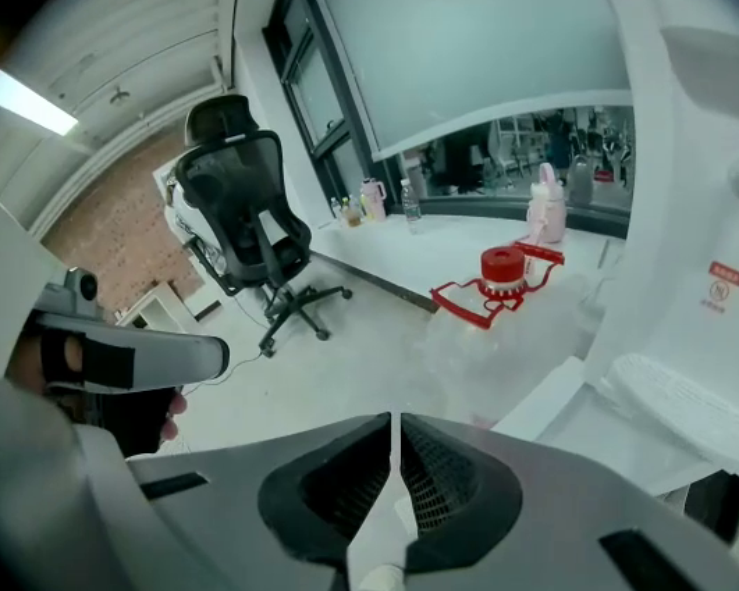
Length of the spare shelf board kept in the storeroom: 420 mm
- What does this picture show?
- It shows a gripper's view of an indoor room with a black office chair, a red-capped clear jug and a window ledge holding several bottles.
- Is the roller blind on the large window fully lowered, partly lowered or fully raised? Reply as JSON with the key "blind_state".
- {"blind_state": "partly lowered"}
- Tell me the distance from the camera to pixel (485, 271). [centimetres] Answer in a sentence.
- Pixel (485, 271) lies at roughly 27.0 cm from the camera.
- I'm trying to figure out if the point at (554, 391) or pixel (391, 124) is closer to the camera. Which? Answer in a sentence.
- Of the point at (554, 391) and pixel (391, 124), the lower depth value goes to the point at (554, 391).
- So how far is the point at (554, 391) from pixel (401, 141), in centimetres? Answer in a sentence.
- Measured point to point, the point at (554, 391) and pixel (401, 141) are 128.2 cm apart.
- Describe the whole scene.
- A gripper is in the foreground of a room with a pale floor, facing a large clear plastic water jug with a red cap and red handle. A black mesh office chair stands to the left, near a long window with a roller blind. Bottles and pink drink containers stand on the white ledge below the window.
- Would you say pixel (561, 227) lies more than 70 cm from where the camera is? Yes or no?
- No.
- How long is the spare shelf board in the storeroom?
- 420 mm
